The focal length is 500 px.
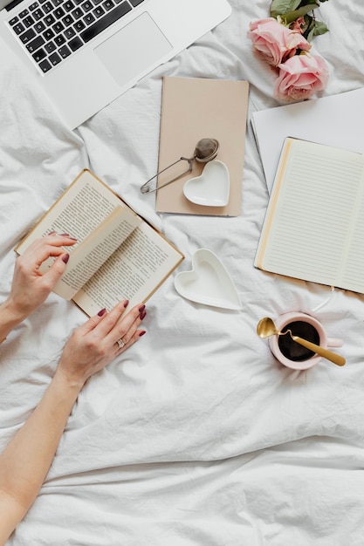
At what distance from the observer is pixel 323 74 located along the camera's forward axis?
85 centimetres

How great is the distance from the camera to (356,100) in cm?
89

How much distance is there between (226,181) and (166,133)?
0.14 m

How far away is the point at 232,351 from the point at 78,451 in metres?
0.32

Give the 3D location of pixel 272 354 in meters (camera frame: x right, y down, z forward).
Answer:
(0.16, 0.14, 0.88)

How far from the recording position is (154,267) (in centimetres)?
89

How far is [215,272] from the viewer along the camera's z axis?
90 cm

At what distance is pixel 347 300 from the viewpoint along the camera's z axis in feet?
2.92

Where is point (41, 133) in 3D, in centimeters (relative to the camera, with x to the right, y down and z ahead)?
(-25, -24, 88)

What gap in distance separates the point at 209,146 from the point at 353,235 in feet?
0.98

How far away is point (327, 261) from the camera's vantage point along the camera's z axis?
35.1 inches

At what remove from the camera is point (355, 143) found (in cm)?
89

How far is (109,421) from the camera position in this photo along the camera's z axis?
87 centimetres

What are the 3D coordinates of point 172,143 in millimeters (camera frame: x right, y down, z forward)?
(-17, -230, 893)

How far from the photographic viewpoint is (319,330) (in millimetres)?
837

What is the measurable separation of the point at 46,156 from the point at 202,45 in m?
0.34

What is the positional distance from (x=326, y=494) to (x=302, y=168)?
0.56 m

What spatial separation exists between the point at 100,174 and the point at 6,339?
0.34m
